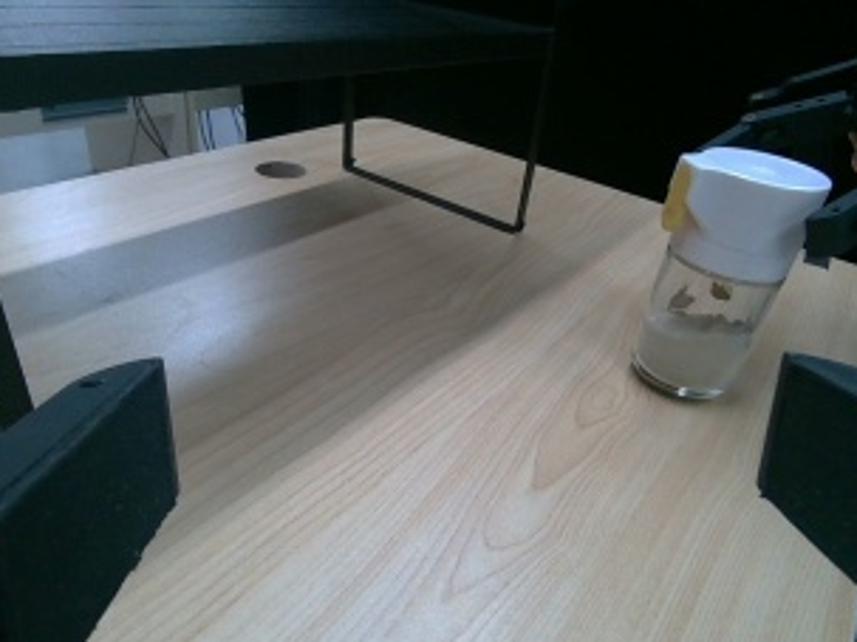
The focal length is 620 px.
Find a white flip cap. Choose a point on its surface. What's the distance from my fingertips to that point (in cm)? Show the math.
Where the fingertips would meet: pixel (453, 380), depth ≈ 11.4 cm
White flip cap: pixel (719, 270), depth ≈ 37.9 cm
Forward = object depth - fingertip depth = 37.9 - 11.4 = 26.5 cm
Right of the fingertips ≈ 18.7 cm
Down from the fingertips ≈ -5.1 cm
Total distance = sqrt(forward^2 + right^2 + down^2) = sqrt(26.5^2 + 18.7^2 + (-5.1)^2) = 32.8 cm
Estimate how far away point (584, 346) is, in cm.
49.1
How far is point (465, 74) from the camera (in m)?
1.188
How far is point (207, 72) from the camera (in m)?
0.291
